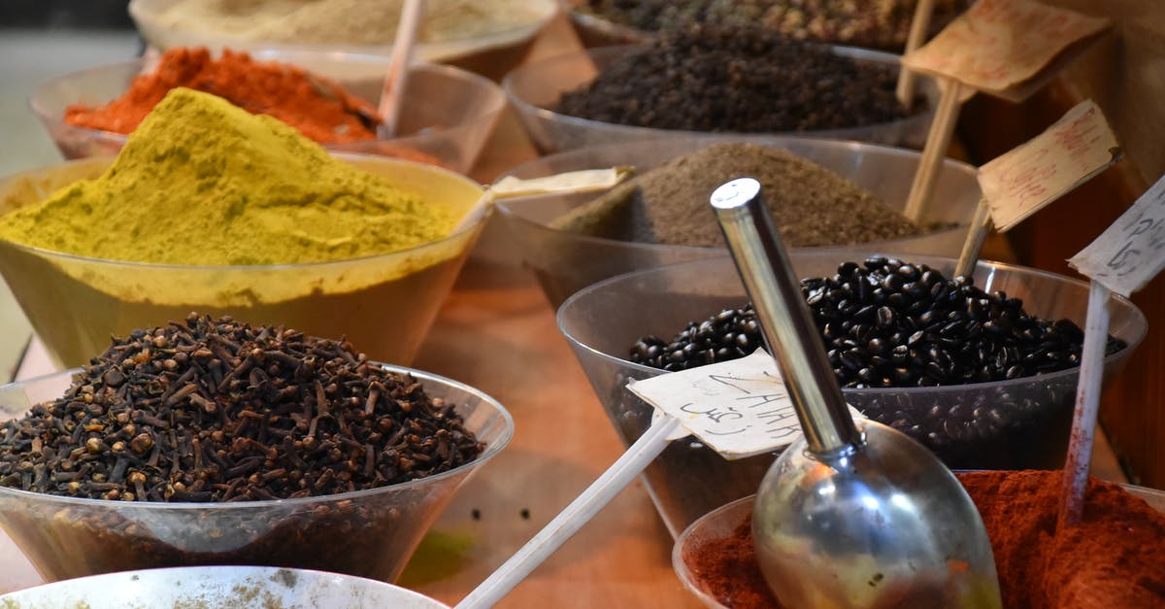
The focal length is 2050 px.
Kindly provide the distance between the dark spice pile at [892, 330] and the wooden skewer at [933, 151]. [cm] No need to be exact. 36 centimeters
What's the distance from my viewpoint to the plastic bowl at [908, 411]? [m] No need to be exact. 0.96 meters
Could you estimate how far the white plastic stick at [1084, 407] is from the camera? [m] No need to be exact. 0.88 meters
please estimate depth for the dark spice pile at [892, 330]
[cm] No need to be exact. 101 centimeters
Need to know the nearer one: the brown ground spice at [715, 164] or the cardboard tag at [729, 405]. the cardboard tag
